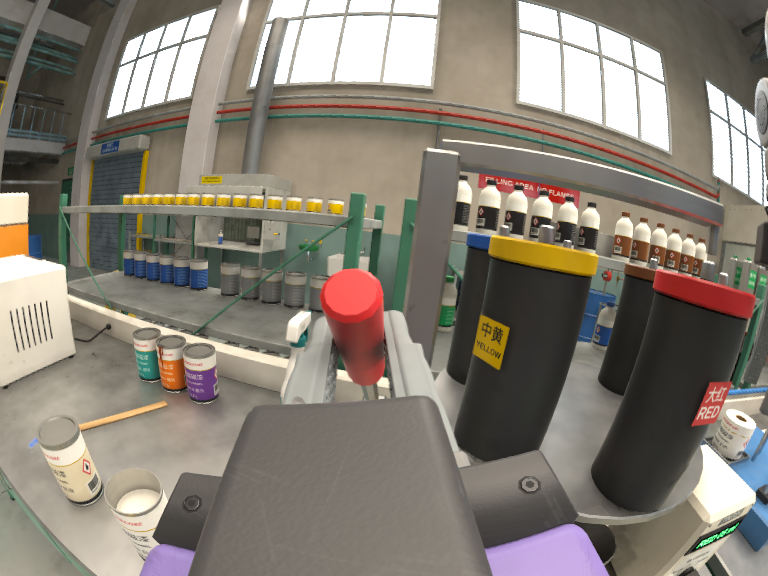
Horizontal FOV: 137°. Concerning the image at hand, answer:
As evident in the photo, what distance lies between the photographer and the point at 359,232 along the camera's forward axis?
778mm

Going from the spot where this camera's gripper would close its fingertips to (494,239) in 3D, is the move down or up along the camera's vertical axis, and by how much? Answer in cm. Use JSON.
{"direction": "up", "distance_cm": 6.5}

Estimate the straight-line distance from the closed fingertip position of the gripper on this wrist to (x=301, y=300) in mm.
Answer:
1092

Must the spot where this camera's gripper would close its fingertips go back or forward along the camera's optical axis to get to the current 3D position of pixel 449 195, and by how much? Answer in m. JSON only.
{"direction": "forward", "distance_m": 0.065}

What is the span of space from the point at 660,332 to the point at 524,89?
15.501 ft

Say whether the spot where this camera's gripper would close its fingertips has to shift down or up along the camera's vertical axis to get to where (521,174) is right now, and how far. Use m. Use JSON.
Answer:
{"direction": "up", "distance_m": 0.108}

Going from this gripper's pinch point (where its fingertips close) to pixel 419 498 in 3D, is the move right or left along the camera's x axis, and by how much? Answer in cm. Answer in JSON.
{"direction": "right", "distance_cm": 1.6}

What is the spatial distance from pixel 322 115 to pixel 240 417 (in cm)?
418.2

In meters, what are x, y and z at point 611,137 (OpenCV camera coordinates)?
(3.350, -2.216, 3.516)

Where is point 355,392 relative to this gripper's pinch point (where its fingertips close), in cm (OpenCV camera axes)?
(-5.9, 24.1, 60.5)

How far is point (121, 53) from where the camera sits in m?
4.09

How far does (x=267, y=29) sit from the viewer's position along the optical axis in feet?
12.42

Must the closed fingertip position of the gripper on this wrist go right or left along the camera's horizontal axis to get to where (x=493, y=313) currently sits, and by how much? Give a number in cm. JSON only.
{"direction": "right", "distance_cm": 11.1}

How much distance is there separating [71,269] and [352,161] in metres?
6.56

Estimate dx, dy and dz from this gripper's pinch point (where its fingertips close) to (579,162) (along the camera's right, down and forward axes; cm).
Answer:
(16.1, -11.6, 3.2)

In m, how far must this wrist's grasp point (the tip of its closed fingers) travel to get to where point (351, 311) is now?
0.06

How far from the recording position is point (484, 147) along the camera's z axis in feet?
0.72

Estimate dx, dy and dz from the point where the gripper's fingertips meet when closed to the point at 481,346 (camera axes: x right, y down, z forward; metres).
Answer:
(0.104, 0.034, 0.122)

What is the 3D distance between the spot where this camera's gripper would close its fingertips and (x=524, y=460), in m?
0.12

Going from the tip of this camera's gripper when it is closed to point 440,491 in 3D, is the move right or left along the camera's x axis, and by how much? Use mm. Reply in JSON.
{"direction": "right", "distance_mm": 19}
